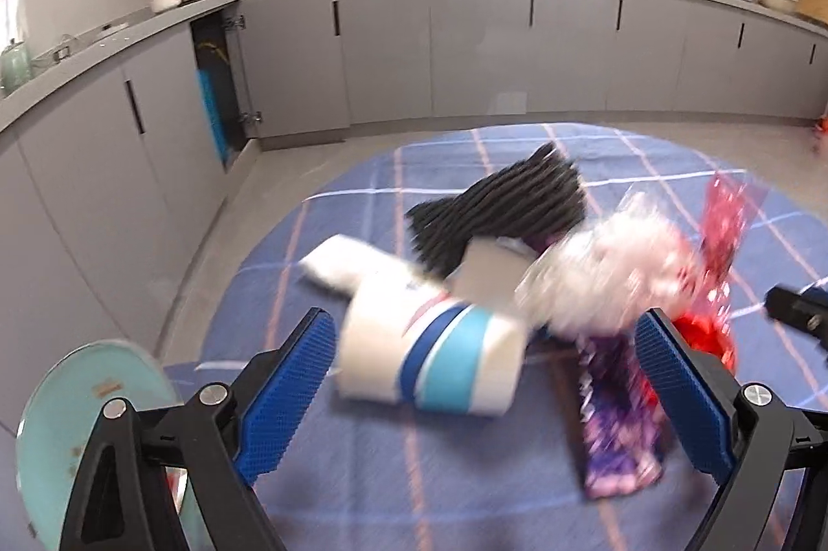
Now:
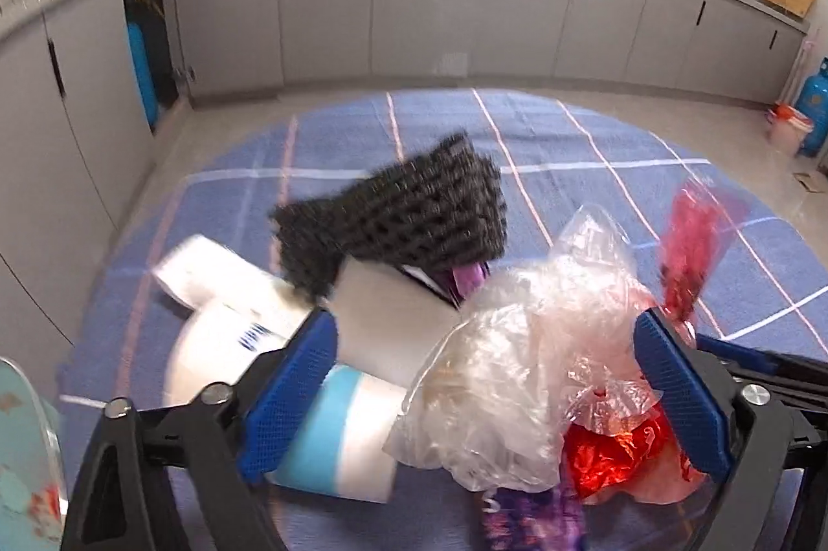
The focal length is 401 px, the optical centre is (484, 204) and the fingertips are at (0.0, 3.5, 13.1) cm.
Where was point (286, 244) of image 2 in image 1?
[424, 230]
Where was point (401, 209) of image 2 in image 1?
[515, 194]
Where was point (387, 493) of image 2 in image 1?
[508, 407]
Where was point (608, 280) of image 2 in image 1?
[653, 228]
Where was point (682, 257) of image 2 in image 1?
[715, 231]
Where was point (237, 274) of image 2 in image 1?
[376, 259]
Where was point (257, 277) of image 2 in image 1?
[393, 261]
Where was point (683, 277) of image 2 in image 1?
[718, 247]
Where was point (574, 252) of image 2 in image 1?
[626, 211]
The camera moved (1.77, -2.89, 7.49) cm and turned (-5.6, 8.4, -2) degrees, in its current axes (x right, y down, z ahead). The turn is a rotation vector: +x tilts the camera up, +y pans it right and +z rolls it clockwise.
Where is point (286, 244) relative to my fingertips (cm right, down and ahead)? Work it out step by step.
Match in image 1: (424, 230)
Lens distortion: too large to triangulate
Estimated depth ≈ 16.8 cm
Right of the camera ≈ -9.1 cm
Down from the camera ≈ 1.8 cm
Offset = (right, down, depth) - fingertips = (-9.1, 1.8, 16.8) - (0.0, 3.5, 13.1) = (-9.1, -1.7, 3.7) cm
Between the fingers? no
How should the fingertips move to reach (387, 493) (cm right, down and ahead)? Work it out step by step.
Match in image 1: (508, 407)
Lens distortion: too large to triangulate
Estimated depth ≈ 11.2 cm
Right of the camera ≈ -3.5 cm
Down from the camera ≈ 10.3 cm
Offset = (right, down, depth) - fingertips = (-3.5, 10.3, 11.2) - (0.0, 3.5, 13.1) = (-3.5, 6.8, -1.9) cm
Between the fingers? no
